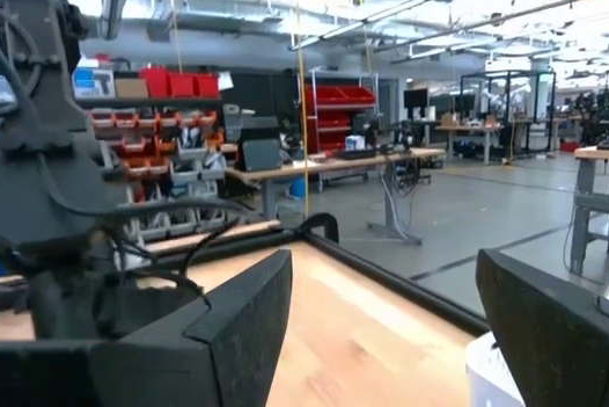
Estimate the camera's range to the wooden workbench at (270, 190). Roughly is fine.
271 centimetres.

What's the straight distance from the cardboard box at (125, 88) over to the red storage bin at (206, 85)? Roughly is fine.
41 centimetres.

